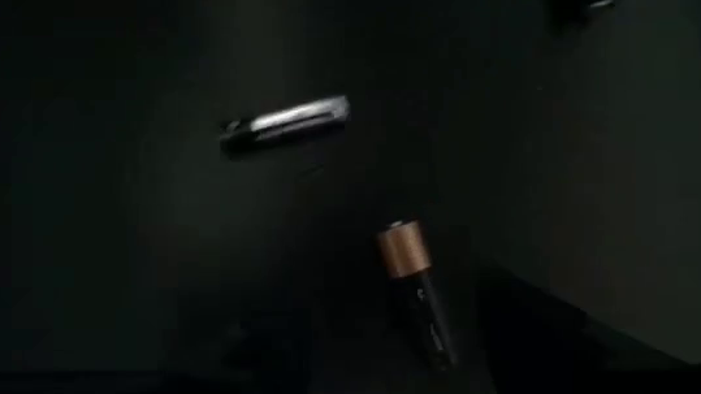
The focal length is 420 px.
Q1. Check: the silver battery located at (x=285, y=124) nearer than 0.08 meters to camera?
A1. Nope

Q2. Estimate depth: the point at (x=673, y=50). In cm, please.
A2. It's roughly 16.4 centimeters from the lens.

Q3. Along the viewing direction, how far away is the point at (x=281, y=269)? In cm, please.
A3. 14.3 centimeters.

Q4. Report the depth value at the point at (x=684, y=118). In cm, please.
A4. 16.1 centimeters.

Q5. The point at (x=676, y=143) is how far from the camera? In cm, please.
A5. 16.0 centimeters or so.

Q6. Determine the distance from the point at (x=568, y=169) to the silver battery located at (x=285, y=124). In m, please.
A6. About 0.103 meters apart.

